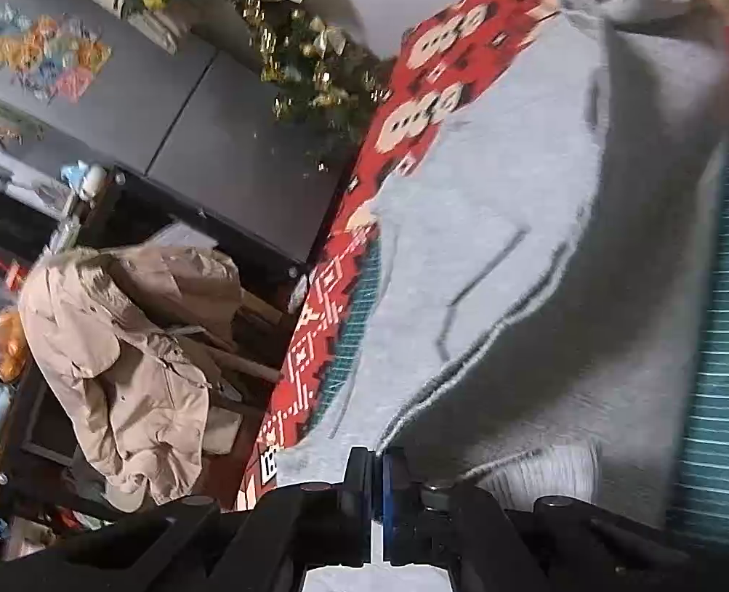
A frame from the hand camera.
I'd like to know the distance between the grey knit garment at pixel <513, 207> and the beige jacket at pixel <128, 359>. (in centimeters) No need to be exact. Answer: My estimate is 85 cm.
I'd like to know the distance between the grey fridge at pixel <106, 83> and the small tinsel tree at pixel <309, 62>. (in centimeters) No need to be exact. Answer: My estimate is 61 cm.
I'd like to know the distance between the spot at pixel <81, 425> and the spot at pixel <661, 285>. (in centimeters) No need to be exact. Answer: My estimate is 115 cm.
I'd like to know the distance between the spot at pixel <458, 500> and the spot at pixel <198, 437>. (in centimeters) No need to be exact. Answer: My estimate is 93 cm.
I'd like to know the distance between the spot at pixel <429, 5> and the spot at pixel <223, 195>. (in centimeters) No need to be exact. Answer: My estimate is 82 cm.
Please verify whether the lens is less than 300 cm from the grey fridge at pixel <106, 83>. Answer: Yep
